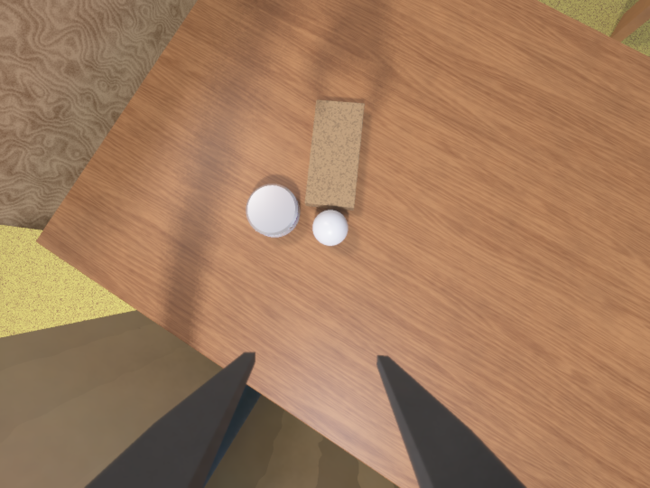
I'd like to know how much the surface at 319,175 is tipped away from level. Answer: approx. 0°
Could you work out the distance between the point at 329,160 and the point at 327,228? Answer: approx. 0.120 m
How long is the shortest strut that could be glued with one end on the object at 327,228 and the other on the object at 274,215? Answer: approx. 0.028 m
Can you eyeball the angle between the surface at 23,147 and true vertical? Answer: approx. 0°
